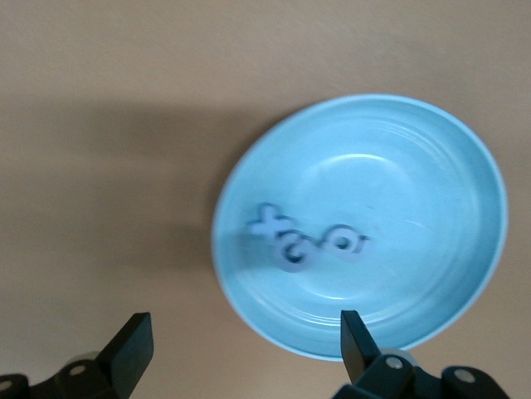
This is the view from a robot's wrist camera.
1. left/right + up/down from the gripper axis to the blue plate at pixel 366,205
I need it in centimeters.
right 8.2, then up 4.8
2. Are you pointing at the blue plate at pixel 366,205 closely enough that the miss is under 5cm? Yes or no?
No
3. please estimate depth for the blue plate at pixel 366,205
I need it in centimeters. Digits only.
22.9
